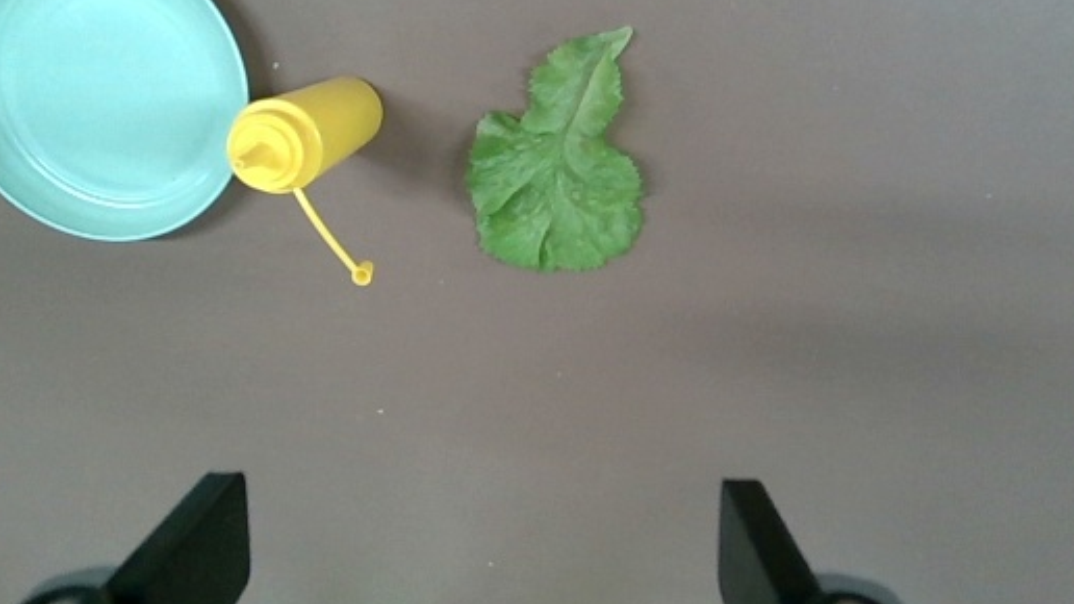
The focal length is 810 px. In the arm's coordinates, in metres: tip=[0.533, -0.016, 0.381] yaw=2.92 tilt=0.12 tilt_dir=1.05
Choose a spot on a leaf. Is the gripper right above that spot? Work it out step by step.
Leaf: pixel (554, 194)
Where the gripper would land: (543, 162)
Gap right in the image ≈ 0.008 m
Gap up in the image ≈ -0.022 m
Image right, in the arm's axes = (cos(yaw), sin(yaw)) = (cos(2.92), sin(2.92)) = (-0.976, 0.220)
Image up, in the arm's axes = (-sin(yaw), cos(yaw)) = (-0.220, -0.976)
Move = gap right · image right + gap up · image up = 0.008 · (-0.976, 0.220) + (-0.022) · (-0.220, -0.976) = (-0.003, 0.023) m
Target = tip + move = (0.533, -0.016) + (-0.003, 0.023) = (0.530, 0.007) m
Distance to move = √((-0.003)² + 0.023²) = 0.023 m
Lined up (within 0.02 m)? 0.023 ≥ 0.02, so no
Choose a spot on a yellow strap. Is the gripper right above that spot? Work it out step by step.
Yellow strap: pixel (361, 271)
Where the gripper would land: (543, 162)
Gap right in the image ≈ -0.092 m
Gap up in the image ≈ -0.035 m
Image right, in the arm's axes = (cos(yaw), sin(yaw)) = (cos(2.92), sin(2.92)) = (-0.976, 0.220)
Image up, in the arm's axes = (-sin(yaw), cos(yaw)) = (-0.220, -0.976)
Move = gap right · image right + gap up · image up = -0.092 · (-0.976, 0.220) + (-0.035) · (-0.220, -0.976) = (0.097, 0.014) m
Target = tip + move = (0.533, -0.016) + (0.097, 0.014) = (0.630, -0.002) m
Distance to move = √(0.097² + 0.014²) = 0.098 m
Lined up (within 0.02 m)? 0.098 ≥ 0.02, so no
